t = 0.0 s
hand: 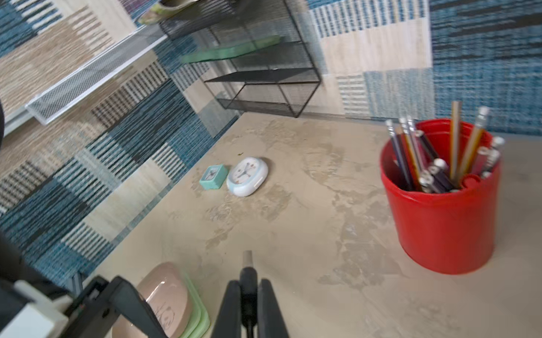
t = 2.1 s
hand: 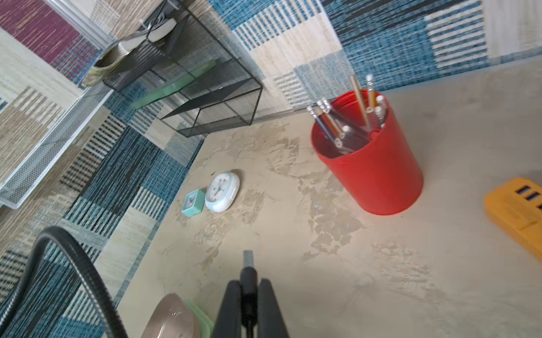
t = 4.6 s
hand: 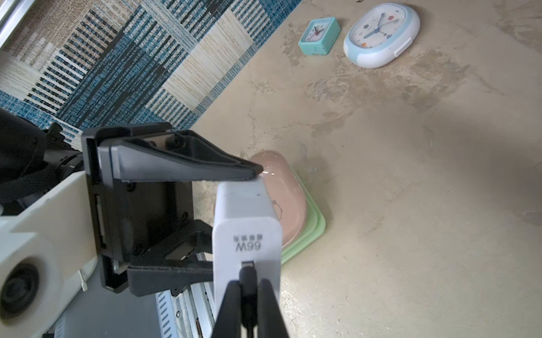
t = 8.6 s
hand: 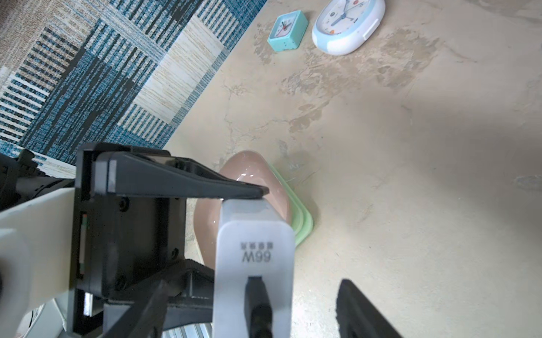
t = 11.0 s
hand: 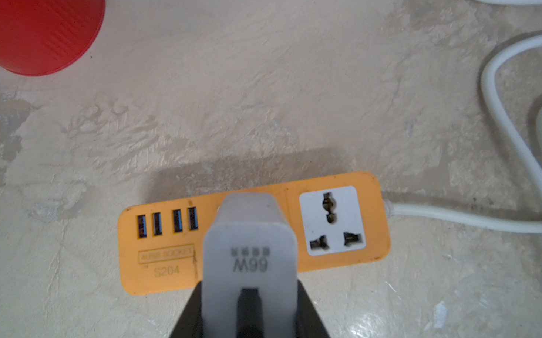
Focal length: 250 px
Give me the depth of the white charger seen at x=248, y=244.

77 mm from the camera.

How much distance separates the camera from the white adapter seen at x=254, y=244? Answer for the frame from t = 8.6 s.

It's 89 mm away.

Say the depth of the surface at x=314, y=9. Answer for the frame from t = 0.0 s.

Roughly 513 mm from the viewpoint.

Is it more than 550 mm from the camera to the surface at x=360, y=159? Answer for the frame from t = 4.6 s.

No.

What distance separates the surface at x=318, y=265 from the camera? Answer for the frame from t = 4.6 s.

354 mm.

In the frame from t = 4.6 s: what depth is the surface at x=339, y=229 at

357 mm, roughly.

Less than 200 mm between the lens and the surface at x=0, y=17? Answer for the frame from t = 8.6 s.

No.

